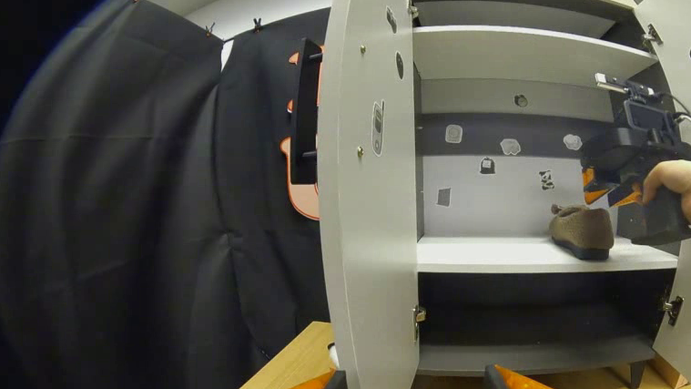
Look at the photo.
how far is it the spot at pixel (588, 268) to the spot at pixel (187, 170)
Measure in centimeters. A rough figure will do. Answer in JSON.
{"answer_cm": 110}
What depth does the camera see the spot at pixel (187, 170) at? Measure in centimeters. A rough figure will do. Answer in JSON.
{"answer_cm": 88}
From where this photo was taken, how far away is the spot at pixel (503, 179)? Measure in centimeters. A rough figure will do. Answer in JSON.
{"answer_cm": 66}
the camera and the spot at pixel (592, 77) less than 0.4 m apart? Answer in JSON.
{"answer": false}
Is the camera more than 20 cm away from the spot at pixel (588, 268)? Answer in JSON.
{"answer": true}
